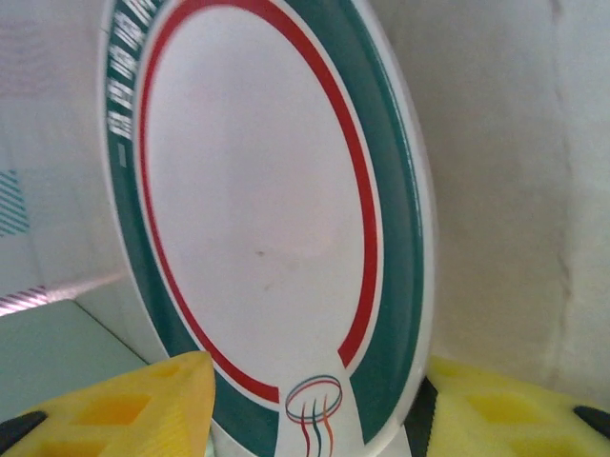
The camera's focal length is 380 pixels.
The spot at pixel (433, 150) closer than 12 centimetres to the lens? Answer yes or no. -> yes
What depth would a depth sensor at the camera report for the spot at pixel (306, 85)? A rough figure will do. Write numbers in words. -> nine centimetres
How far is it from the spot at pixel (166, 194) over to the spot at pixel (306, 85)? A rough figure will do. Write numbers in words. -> ten centimetres
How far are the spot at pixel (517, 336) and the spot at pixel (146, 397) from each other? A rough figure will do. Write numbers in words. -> eight centimetres
